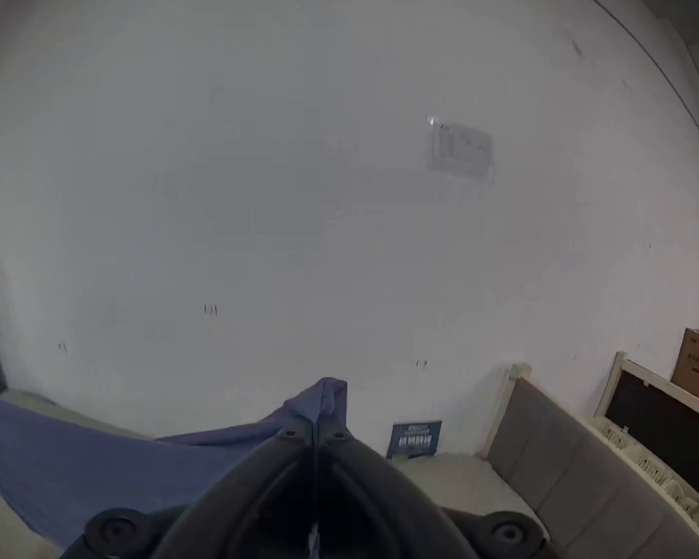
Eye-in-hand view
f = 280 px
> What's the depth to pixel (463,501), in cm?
~58.0 cm.
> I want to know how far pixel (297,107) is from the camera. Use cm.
~65.3 cm.
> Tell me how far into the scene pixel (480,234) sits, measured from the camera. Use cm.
~76.4 cm.
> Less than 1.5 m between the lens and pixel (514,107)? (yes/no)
Yes.
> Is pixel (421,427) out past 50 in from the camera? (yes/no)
No.
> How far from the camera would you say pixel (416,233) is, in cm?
~73.7 cm.
